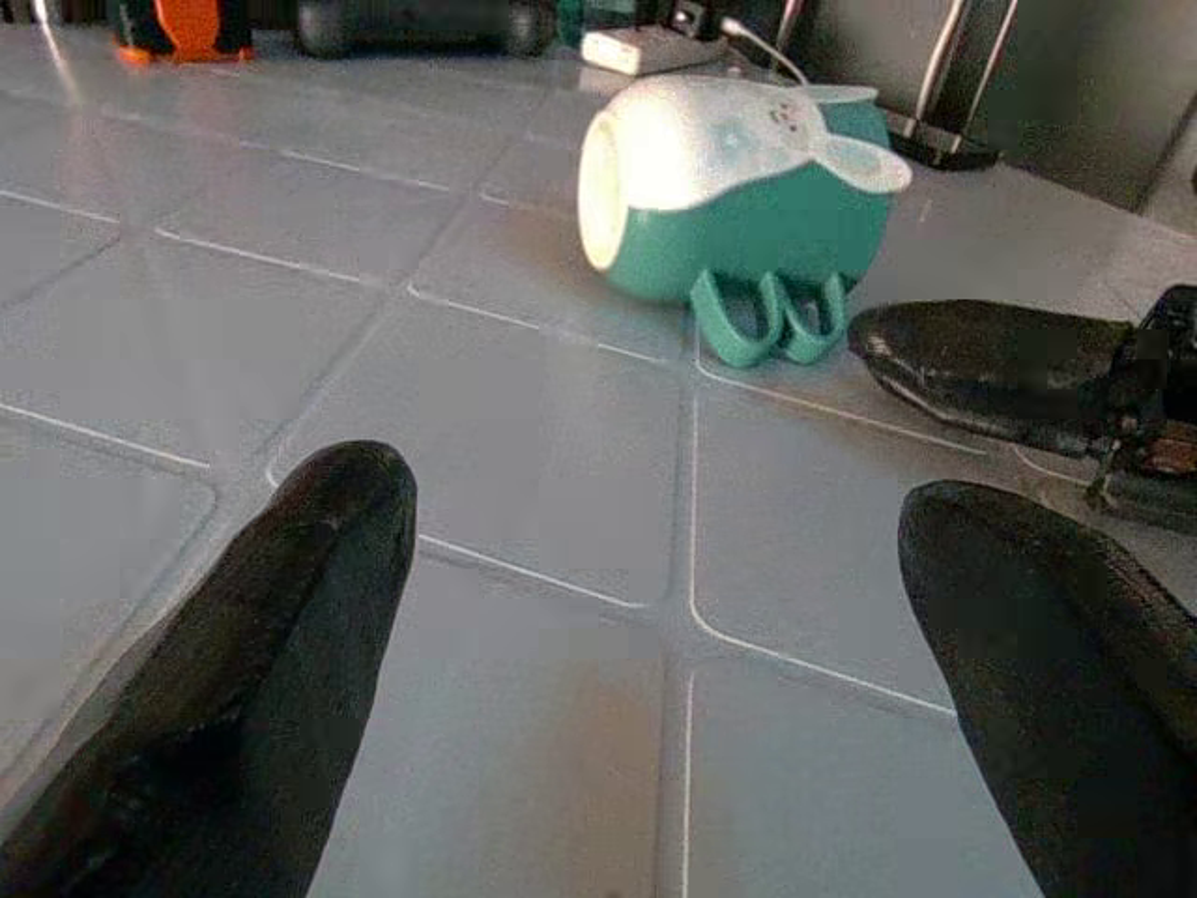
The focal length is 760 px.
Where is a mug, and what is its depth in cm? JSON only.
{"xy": [734, 182], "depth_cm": 24.2}
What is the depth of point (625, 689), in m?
0.15
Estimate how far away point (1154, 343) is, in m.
0.20
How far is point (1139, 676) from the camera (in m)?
0.06
